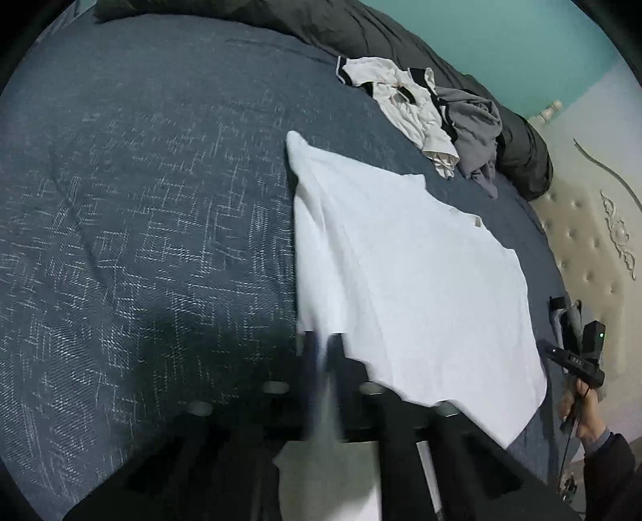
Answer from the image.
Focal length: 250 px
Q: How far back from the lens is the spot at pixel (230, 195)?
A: Somewhere near 14.5 centimetres.
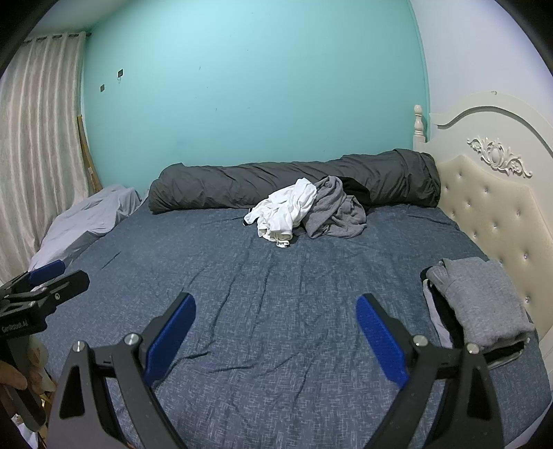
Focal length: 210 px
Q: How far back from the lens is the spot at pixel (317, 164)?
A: Somewhere near 110.8 centimetres.
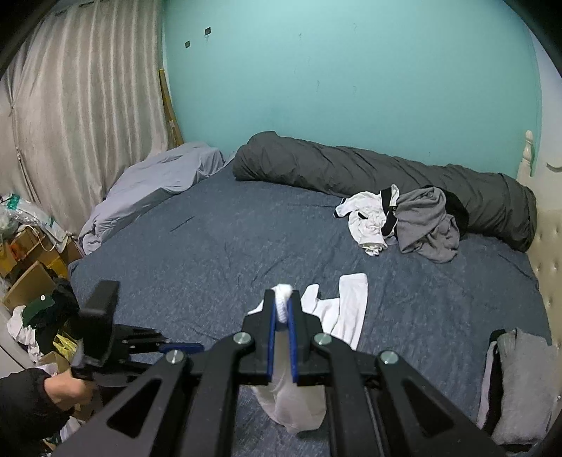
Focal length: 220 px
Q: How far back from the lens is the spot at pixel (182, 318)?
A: Somewhere near 54.7 centimetres.
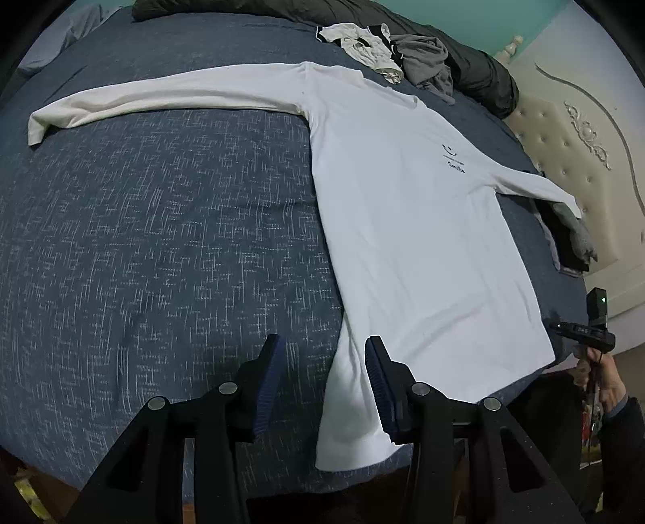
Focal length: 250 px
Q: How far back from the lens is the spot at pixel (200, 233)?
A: Somewhere near 19.9 centimetres.
